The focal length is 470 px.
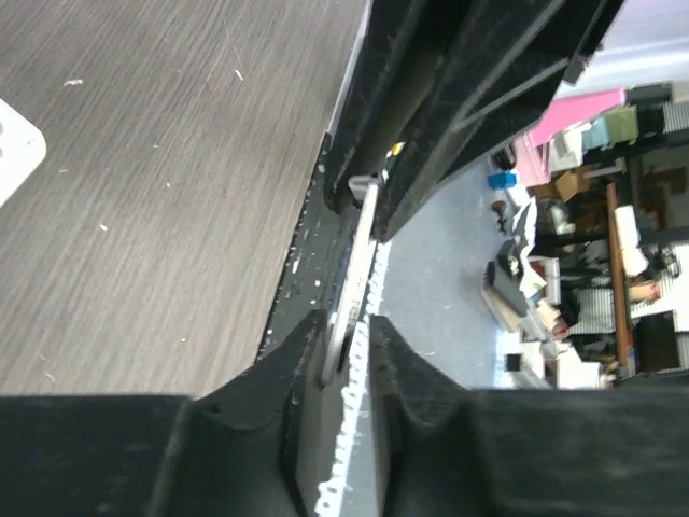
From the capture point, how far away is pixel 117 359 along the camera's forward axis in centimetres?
24.5

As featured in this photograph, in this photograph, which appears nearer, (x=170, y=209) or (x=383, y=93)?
(x=383, y=93)

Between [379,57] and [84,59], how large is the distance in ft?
0.670

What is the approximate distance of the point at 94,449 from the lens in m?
0.032

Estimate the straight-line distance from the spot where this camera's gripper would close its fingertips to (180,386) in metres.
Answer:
0.166

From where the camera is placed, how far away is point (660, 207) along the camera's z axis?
362.1cm

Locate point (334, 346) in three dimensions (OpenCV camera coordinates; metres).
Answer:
(-0.003, 0.024, 0.126)

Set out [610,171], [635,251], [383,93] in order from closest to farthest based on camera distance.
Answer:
[383,93], [635,251], [610,171]

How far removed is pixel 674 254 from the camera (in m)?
3.197

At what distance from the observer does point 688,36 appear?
0.342 metres

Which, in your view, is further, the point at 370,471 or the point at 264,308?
the point at 370,471

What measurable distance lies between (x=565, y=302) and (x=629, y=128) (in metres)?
1.994

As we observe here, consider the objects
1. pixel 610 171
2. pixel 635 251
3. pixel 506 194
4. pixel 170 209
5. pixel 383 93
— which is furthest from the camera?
pixel 610 171

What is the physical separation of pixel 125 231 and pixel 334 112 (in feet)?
0.789

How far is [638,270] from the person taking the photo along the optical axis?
2.623m

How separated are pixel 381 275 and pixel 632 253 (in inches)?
104.67

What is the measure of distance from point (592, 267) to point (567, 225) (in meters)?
0.347

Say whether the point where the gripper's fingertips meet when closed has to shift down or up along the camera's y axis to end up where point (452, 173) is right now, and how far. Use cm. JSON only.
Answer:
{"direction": "up", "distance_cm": 4.5}

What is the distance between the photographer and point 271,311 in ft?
1.122

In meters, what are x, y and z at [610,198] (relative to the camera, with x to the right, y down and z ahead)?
(1.563, -0.351, 2.683)

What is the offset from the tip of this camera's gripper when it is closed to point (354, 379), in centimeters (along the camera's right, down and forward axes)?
(0.9, 8.7, 25.6)

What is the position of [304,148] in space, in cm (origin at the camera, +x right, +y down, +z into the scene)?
(-3.4, -9.3, 39.3)

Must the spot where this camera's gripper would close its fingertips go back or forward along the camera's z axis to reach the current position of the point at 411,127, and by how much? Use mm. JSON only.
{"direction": "back", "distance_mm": 28}

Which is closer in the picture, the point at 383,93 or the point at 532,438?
the point at 532,438

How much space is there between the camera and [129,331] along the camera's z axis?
0.825 ft

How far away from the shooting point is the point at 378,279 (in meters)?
0.459

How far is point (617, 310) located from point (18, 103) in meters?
2.751
